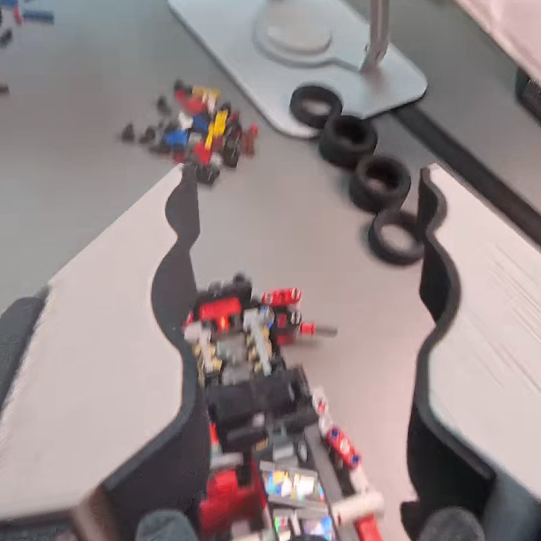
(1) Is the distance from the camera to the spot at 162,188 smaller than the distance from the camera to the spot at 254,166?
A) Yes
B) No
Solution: A
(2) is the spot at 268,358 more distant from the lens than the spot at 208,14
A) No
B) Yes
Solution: A
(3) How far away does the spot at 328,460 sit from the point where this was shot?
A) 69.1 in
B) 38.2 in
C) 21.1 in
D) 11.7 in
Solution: D
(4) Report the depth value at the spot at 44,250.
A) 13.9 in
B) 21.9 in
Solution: A
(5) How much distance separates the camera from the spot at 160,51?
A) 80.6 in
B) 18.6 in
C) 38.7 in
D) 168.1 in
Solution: B
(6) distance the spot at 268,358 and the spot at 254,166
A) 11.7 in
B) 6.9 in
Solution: B
